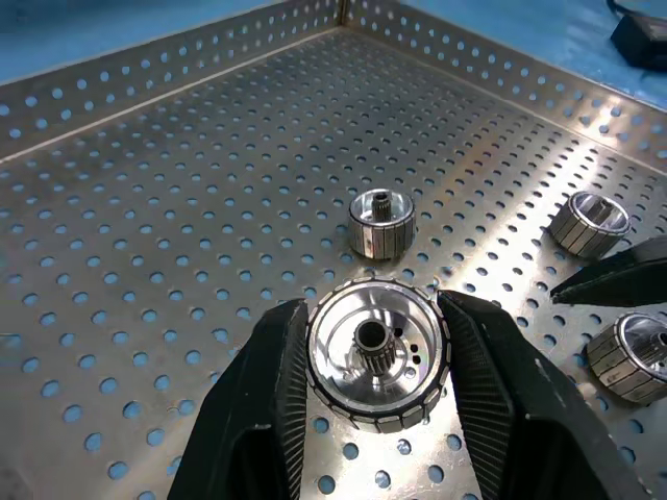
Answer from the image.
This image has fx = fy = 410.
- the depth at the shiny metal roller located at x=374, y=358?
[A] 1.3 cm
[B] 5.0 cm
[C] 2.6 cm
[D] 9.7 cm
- D
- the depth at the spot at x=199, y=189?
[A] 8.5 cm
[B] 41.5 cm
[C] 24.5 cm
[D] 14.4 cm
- C
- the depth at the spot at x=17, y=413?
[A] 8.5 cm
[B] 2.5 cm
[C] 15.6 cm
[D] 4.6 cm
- C
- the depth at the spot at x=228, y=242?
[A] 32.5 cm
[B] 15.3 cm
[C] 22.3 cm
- C
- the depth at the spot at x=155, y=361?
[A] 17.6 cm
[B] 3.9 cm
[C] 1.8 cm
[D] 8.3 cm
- A
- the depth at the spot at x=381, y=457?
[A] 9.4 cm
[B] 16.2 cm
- B
